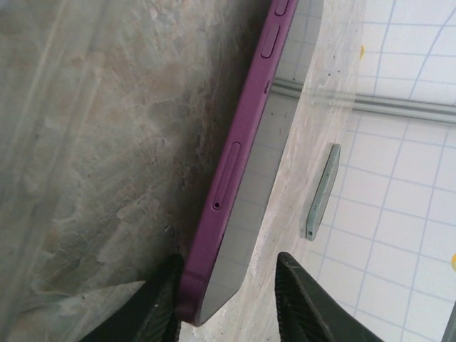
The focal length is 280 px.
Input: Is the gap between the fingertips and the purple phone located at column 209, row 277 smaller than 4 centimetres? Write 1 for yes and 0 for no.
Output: 1
